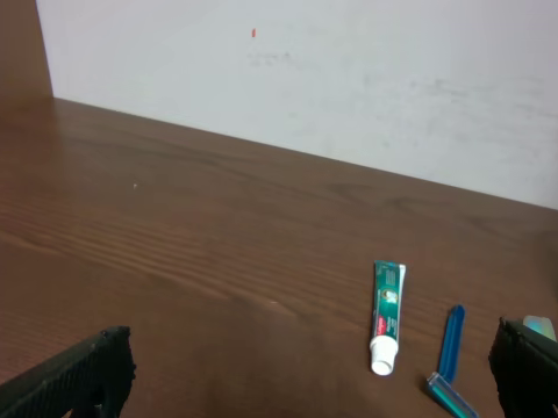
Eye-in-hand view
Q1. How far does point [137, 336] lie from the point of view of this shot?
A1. 293 mm.

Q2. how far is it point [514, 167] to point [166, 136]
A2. 544 mm.

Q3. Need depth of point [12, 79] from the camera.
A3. 622 mm.

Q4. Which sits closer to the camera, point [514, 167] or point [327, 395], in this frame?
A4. Point [327, 395].

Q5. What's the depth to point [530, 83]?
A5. 491 mm.

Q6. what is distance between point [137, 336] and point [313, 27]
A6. 454 mm.

